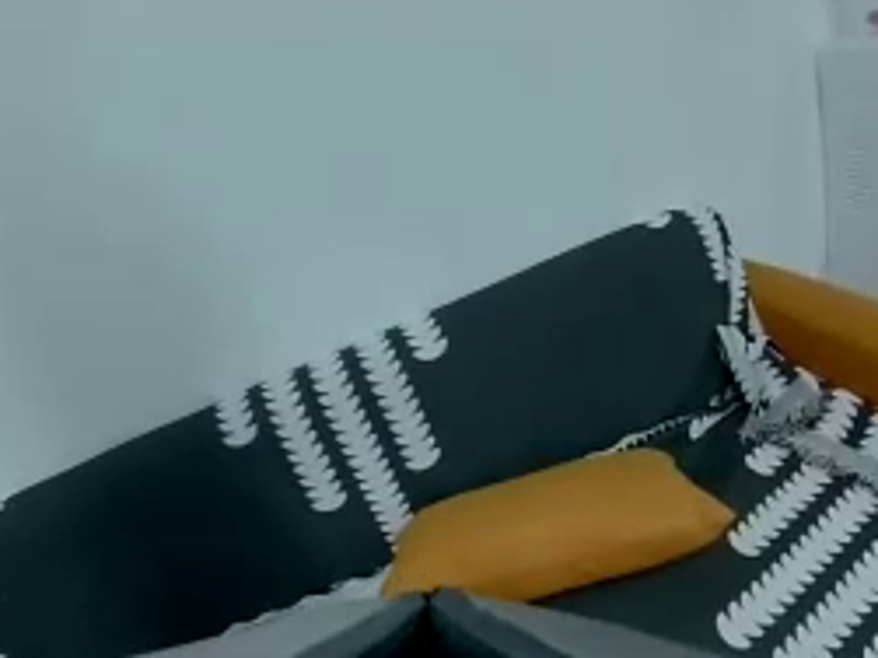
I'd like to know the width of the plump orange fabric pillow near [599, 519]. Report lengths in millimetres.

120 millimeters

Quick one: depth of the plump orange fabric pillow near [599, 519] (millimetres)?

496 millimeters

